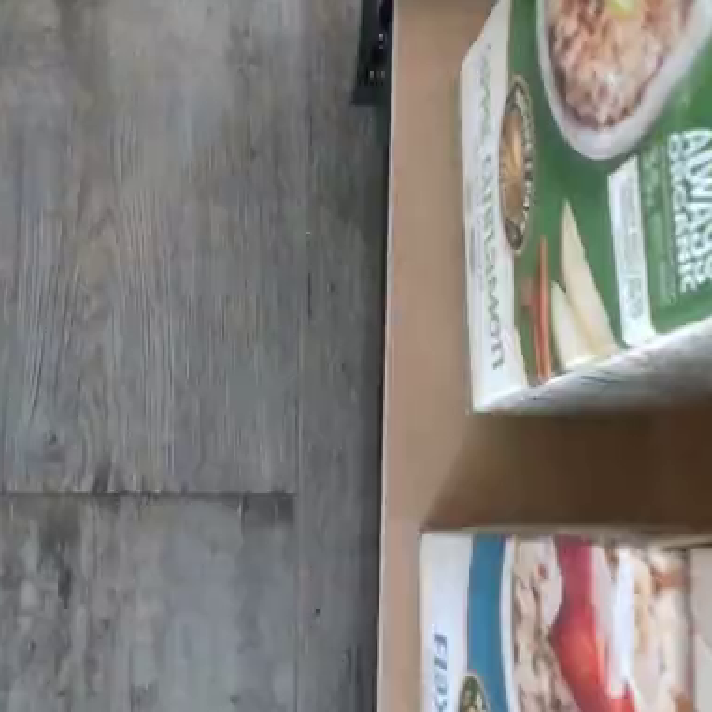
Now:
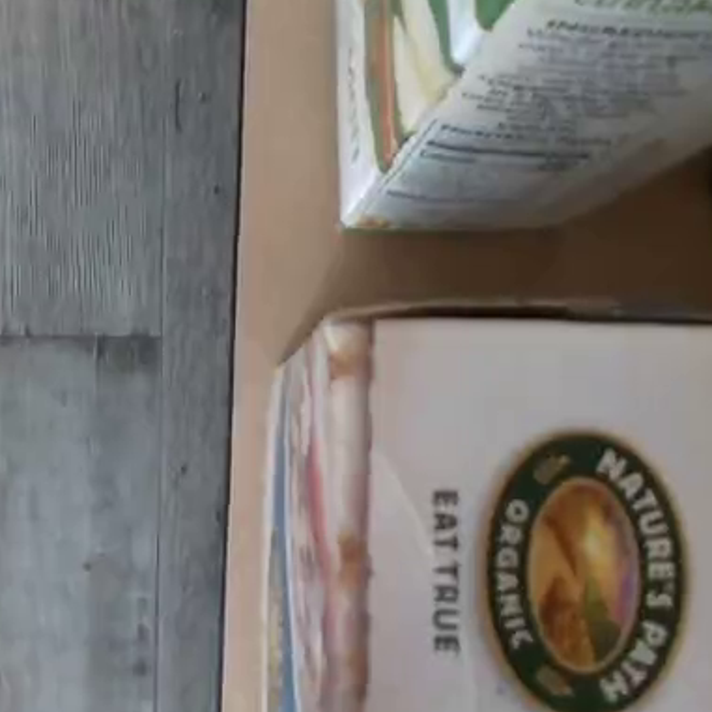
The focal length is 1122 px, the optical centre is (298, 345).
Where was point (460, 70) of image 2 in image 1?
[629, 347]
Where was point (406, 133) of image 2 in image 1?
[564, 369]
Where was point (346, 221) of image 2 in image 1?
[478, 408]
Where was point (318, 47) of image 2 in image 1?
[449, 264]
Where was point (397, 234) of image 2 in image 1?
[518, 417]
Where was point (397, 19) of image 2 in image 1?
[556, 285]
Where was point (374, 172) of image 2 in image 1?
[523, 384]
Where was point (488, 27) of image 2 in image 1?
[663, 333]
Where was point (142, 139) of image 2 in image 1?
[280, 324]
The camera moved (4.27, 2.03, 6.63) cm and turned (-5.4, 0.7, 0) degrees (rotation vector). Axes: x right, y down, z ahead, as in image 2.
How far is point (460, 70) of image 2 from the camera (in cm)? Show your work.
Same point in image 1: (629, 347)
Lens distortion: small
Corrected for the turn = (629, 347) rotated by (5.4, -0.7, 0) degrees = (616, 241)
Shift in y = 241 - 70 = 171 px
Pixels from centre = 241 - 345 = -104 px
Depth = (focal length × move down - pixels from centre × move ahead) / shift = (1122 × 2.03 - (-104) × 6.63) / 171 = (2277.66 - (-689.52)) / 171 = 2967.18 / 171 = 17.4 cm
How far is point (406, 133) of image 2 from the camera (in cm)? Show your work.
Same point in image 1: (564, 369)
Lens distortion: small
Corrected for the turn = (564, 369) rotated by (5.4, -0.7, 0) degrees = (550, 263)
Shift in x = 550 - 406 = 144 px
Pixels from centre = 550 - 298 = 252 px
Depth = (focal length × move right - pixels from centre × move ahead) / shift = (1122 × 4.27 - 252 × 6.63) / 144 = (4790.94 - 1670.76) / 144 = 3120.18 / 144 = 21.7 cm
